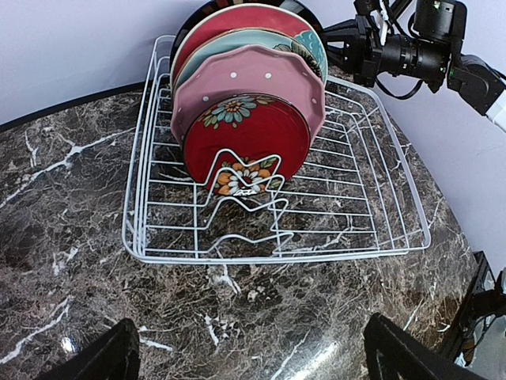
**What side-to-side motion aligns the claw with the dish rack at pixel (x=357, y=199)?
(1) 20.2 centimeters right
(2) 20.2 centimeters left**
(1) 20.2 centimeters right

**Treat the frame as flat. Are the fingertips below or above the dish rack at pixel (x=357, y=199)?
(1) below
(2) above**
(1) below

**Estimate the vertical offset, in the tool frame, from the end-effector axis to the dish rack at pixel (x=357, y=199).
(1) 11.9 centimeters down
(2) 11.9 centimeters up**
(1) 11.9 centimeters down

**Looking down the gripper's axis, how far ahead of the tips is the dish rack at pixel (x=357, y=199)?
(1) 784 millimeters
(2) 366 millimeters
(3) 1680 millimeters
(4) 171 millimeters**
(2) 366 millimeters

